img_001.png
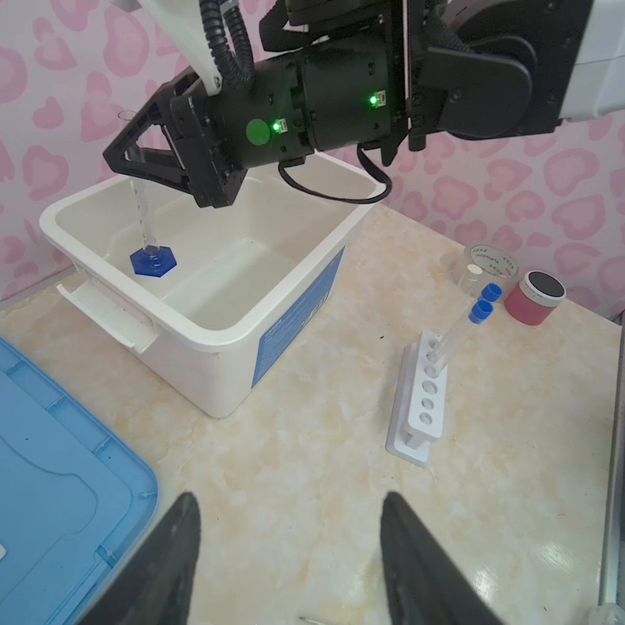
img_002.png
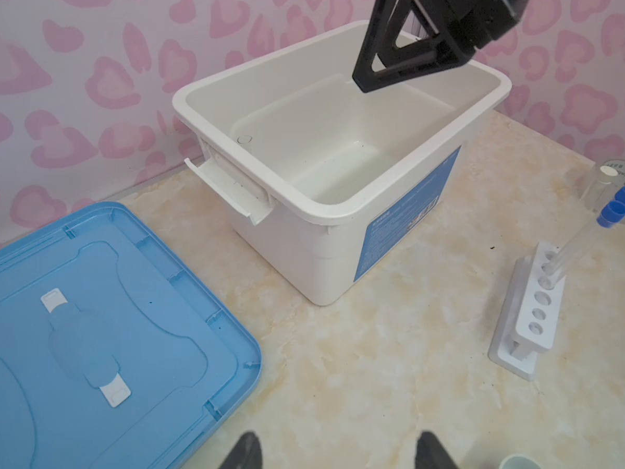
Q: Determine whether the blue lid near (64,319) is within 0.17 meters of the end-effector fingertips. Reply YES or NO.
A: NO
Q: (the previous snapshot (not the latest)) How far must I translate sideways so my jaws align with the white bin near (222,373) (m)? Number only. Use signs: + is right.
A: -0.05
